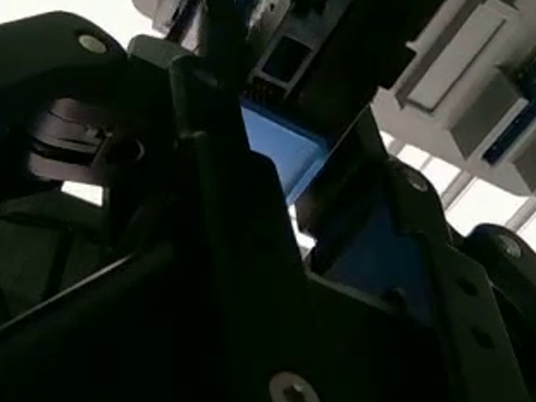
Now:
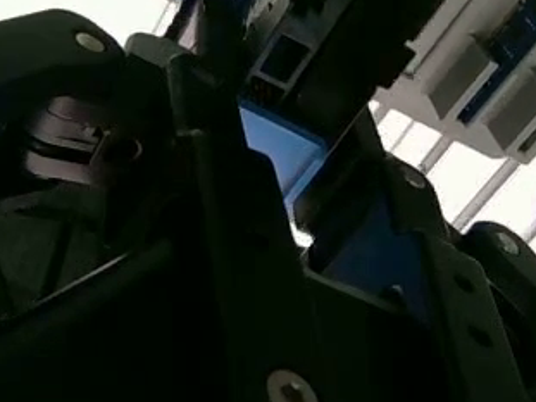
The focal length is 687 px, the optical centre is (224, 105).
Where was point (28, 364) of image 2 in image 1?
on the gripper
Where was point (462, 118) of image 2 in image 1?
[488, 157]
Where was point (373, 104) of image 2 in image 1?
[388, 138]
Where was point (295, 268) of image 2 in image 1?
on the gripper
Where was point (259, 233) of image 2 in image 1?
on the gripper
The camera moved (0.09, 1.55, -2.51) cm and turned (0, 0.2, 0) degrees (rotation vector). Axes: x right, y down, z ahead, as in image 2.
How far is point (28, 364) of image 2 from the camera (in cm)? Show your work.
Match in image 1: it moves with the camera, so can't triangulate
Estimated depth: about 6.4 cm
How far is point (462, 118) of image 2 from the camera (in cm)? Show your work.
Match in image 1: (488, 157)
Lens distortion: small
Without the rotation = (488, 157) rotated by (0, -0.2, 0) degrees = (485, 157)
Parallax in y = 157 - 118 = 39 px
Pixels from centre = 157 - 105 = 52 px
Depth = (focal length * move down - pixels from centre * move ahead) / parallax = (687 * 1.55 - 52 * (-2.51)) / 39 = (1064.85 - (-130.52)) / 39 = 1195.37 / 39 = 30.7 cm
